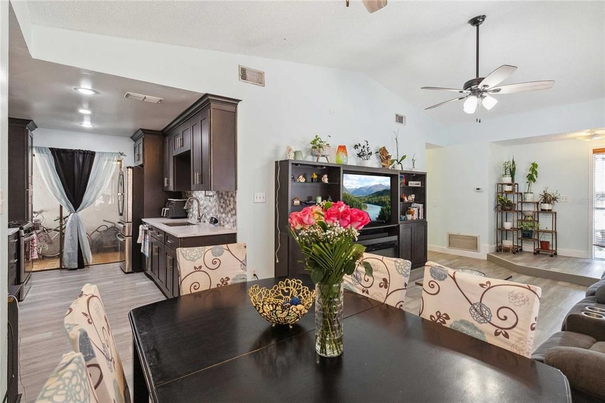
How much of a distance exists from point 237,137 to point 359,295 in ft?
8.23

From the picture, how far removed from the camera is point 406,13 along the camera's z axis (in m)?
3.04

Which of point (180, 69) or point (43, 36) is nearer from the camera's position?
point (43, 36)

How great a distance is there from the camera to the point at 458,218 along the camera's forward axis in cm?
668

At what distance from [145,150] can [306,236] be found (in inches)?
195

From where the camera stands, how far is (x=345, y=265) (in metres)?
1.08

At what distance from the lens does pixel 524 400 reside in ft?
2.78

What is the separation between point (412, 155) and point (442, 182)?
174cm

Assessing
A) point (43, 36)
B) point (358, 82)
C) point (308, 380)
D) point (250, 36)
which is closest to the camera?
point (308, 380)

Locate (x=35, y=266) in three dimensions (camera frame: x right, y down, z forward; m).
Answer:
(-4.61, 1.12, 5.18)

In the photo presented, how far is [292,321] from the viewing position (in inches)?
50.8

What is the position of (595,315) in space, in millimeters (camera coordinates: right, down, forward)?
(1885, 735, 1931)

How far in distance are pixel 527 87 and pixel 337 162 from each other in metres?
2.28

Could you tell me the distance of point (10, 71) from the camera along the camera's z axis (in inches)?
107

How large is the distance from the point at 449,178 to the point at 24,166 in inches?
305

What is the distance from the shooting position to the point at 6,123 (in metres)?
1.84

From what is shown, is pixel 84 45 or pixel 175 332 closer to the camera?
pixel 175 332

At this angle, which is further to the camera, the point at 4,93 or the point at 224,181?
the point at 224,181

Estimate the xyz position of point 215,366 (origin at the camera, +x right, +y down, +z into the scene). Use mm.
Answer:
(-295, 557, 1017)

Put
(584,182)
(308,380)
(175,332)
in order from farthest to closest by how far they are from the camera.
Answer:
(584,182) → (175,332) → (308,380)

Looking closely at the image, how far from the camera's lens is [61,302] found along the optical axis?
3.71 m

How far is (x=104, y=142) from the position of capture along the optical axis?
5.58m

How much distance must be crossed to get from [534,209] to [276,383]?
291 inches
